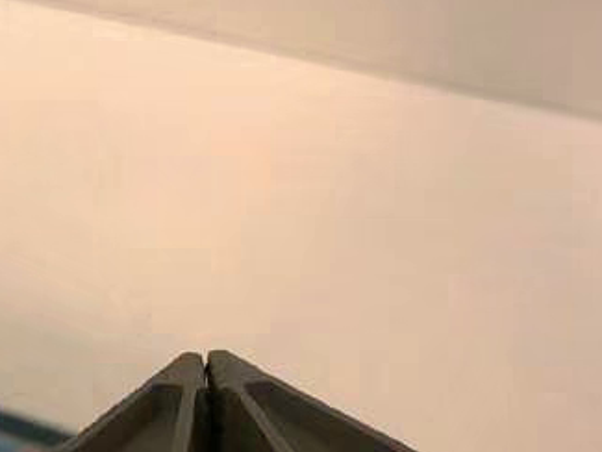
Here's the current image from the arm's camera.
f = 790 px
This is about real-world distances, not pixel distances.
The direct distance between pixel (467, 184) and pixel (102, 197) works out to 9.6 in.
In camera coordinates, pixel (412, 182) has a depth of 21.7 in.
The actual distance between pixel (514, 289) and pixel (480, 225) is close to 2.0 in.
From the lens, pixel (301, 330) is about 18.7 in away.
As for pixel (467, 184) and pixel (499, 425), the farther away is pixel (467, 184).
From the lens, pixel (480, 225) is about 21.0 in away.
Measured from the camera, pixel (102, 197) is 20.5 in away.
